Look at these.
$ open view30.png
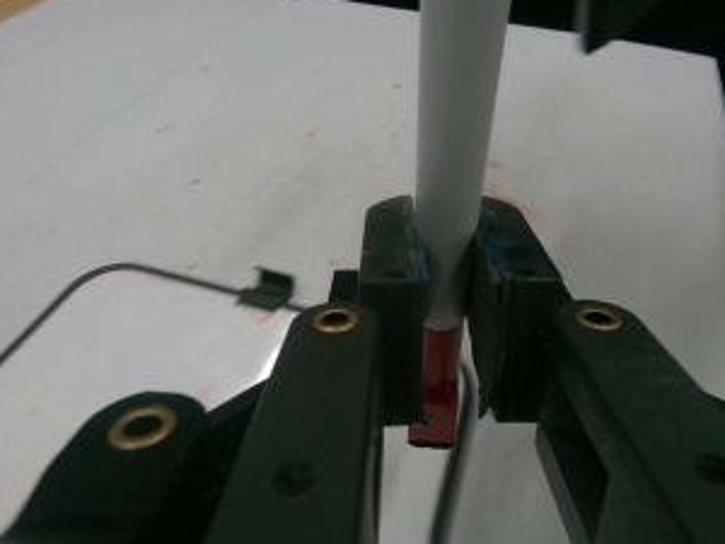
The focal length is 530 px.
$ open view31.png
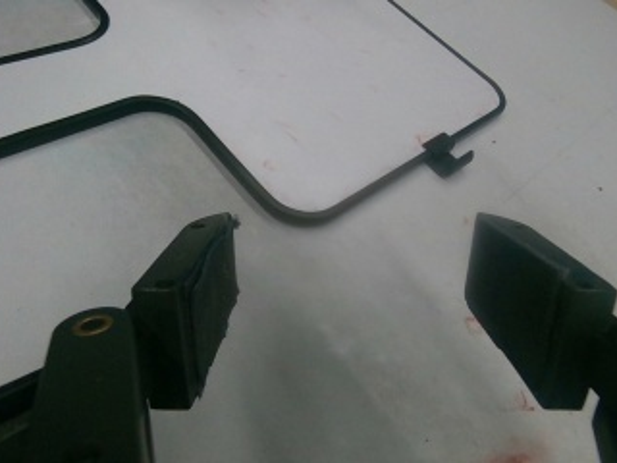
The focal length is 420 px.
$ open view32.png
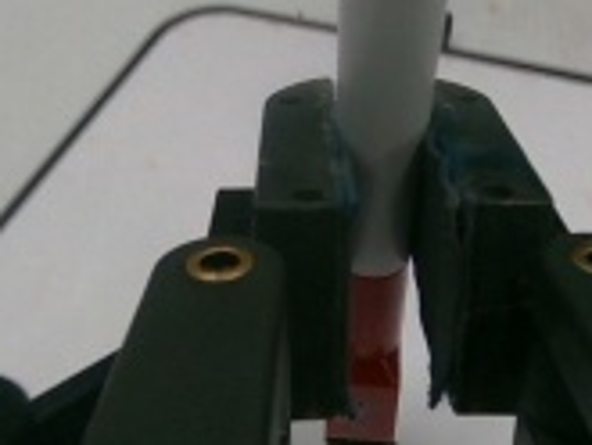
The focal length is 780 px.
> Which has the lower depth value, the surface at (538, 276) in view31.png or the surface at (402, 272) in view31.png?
The surface at (538, 276) in view31.png.
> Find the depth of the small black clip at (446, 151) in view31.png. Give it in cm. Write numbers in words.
Nineteen centimetres.
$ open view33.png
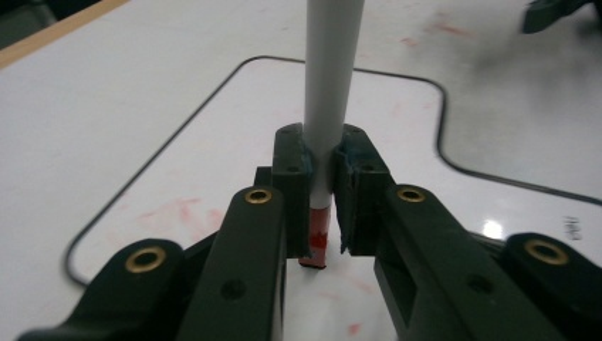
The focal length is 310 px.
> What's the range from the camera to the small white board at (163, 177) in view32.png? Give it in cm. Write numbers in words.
Nineteen centimetres.
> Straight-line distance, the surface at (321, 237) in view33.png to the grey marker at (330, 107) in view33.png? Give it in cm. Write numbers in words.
Five centimetres.
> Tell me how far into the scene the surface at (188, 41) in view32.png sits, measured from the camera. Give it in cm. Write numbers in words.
Twenty-three centimetres.
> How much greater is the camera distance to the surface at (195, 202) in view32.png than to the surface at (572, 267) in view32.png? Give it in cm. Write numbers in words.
Eleven centimetres.
